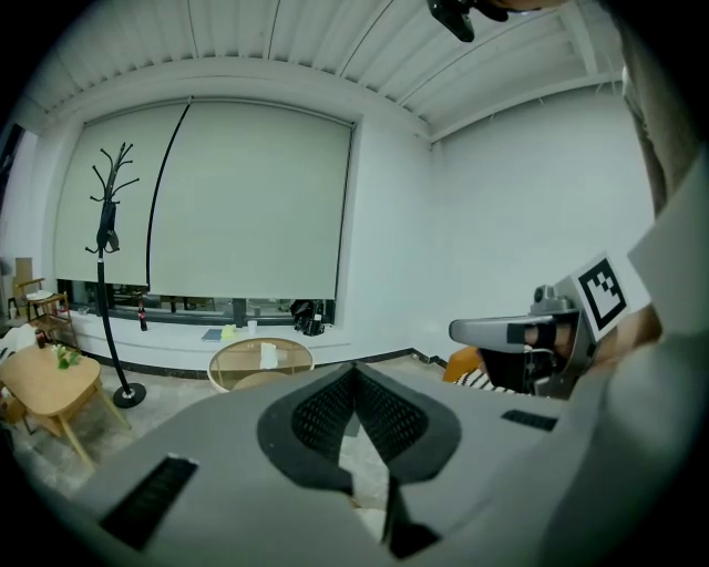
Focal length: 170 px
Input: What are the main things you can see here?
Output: Gripper jaws, coat stand, tables, window blinds, square black-and-white marker
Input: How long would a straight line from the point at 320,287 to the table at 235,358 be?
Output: Approx. 0.91 m.
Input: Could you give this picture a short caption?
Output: Gripper's view of a white-walled room
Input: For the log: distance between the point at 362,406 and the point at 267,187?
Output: Approx. 1.62 m.
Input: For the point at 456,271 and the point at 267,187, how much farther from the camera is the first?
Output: Approx. 0.33 m.
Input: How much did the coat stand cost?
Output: The photo can't tell me that.
